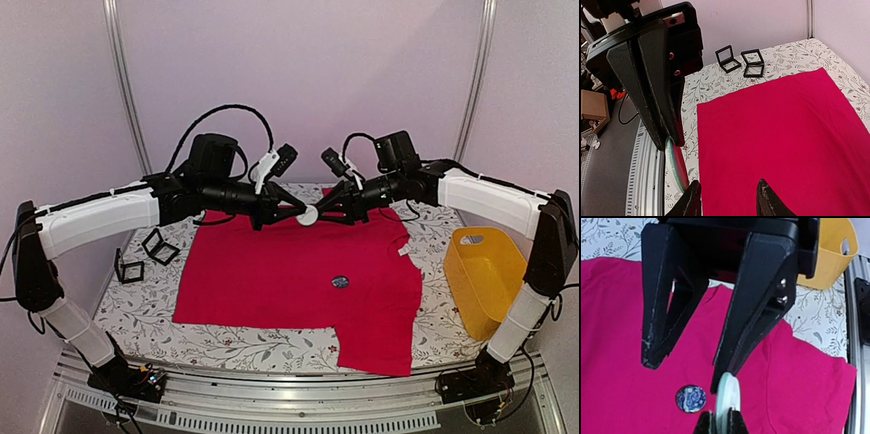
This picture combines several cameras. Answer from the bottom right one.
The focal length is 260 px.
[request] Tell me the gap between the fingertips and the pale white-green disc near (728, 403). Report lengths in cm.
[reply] The fingertips are 0.9 centimeters from the pale white-green disc near (728, 403).
